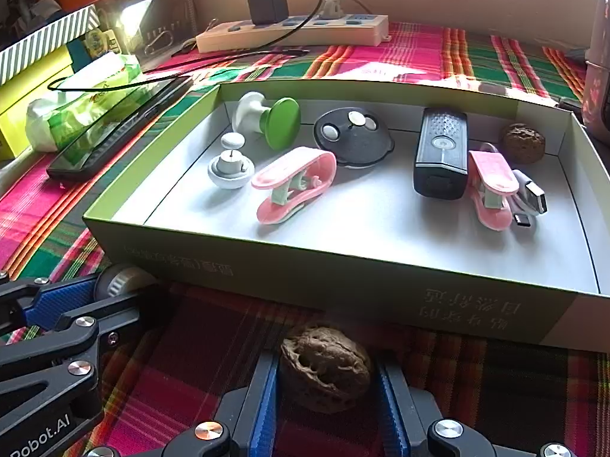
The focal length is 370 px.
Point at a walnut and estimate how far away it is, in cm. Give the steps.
Pixel: (324, 369)
Endpoints: (282, 342), (361, 396)
Span in the image = √((361 - 282)² + (396 - 342)²) = 96 px
Actual span ≈ 3.0 cm
Depth = focal length · actual span / span in the image = 370 · 3.0 / 96 = 11.6 cm
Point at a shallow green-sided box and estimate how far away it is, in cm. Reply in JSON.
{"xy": [476, 275], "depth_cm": 10.5}
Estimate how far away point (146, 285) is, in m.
0.138
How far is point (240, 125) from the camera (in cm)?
21.5
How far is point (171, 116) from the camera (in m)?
0.288
